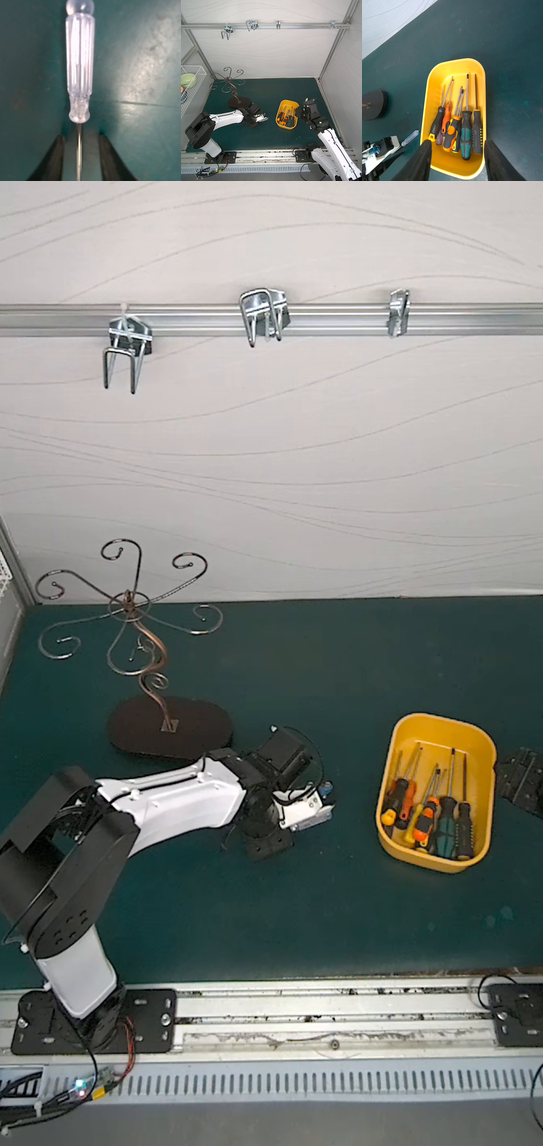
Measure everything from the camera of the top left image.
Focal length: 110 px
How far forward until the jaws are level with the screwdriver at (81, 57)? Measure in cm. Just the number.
0.7
